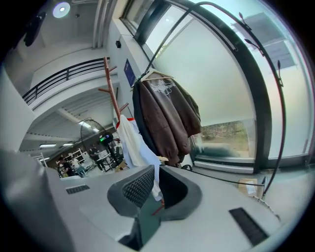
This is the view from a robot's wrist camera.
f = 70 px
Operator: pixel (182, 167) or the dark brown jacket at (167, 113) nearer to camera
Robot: dark brown jacket at (167, 113)
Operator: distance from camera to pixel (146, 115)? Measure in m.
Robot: 0.542
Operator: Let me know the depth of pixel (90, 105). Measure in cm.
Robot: 228.2
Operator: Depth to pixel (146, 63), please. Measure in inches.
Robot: 37.0
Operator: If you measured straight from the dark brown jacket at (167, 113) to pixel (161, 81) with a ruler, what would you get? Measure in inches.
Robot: 14.9
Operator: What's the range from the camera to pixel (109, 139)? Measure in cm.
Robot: 101.1
